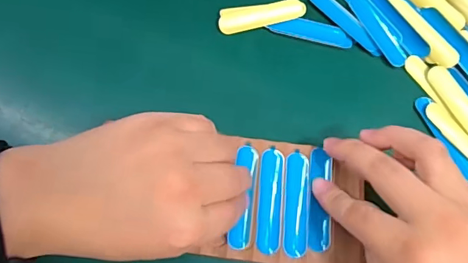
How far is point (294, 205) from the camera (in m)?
0.269
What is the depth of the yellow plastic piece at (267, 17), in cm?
33.1
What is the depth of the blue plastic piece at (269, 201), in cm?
27.2
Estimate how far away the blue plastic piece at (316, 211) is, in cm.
27.4
